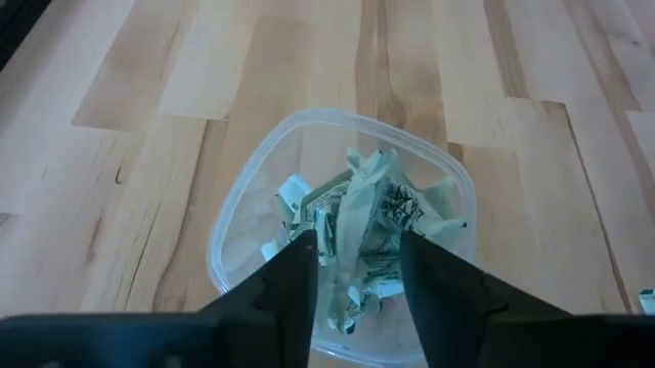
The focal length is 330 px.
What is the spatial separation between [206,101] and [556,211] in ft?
0.70

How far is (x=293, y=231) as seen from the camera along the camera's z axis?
0.12m

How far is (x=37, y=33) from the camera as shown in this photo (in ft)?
0.70

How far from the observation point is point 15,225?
0.16 m

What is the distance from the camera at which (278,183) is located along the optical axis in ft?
0.59

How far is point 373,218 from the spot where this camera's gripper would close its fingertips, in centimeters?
1.0

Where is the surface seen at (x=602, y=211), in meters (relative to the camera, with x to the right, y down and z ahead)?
(0.157, 0.014, 0.190)

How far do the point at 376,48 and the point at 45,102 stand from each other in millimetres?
208

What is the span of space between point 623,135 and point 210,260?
0.880 feet

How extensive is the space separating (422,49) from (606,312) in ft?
0.63

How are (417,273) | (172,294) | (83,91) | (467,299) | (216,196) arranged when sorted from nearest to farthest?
(467,299), (417,273), (172,294), (216,196), (83,91)

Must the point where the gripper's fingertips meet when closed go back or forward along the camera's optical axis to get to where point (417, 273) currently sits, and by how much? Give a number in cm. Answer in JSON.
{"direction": "back", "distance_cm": 2.0}

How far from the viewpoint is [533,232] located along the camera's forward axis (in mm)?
180

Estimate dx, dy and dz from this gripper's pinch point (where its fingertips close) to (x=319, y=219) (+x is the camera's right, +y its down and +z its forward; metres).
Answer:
(-0.014, -0.008, 0.002)

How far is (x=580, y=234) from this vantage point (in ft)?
0.60

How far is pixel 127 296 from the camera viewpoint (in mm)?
148

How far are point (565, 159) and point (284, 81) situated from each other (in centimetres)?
18.4

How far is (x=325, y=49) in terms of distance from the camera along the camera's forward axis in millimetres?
229

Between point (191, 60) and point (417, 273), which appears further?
point (191, 60)

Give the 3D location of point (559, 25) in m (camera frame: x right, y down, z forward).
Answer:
(0.185, -0.131, 0.265)

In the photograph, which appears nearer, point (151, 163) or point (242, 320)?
point (242, 320)

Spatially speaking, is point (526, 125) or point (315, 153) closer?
point (315, 153)

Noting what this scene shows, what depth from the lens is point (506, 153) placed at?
20.2 centimetres

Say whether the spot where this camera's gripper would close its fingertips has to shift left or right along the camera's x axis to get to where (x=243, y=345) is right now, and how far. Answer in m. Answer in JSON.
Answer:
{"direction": "left", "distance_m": 0.021}

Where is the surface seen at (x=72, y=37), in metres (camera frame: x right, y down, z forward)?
(-0.169, -0.098, 0.214)

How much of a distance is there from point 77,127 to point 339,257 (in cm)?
17.4

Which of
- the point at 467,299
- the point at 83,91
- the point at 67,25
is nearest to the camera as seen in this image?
the point at 467,299
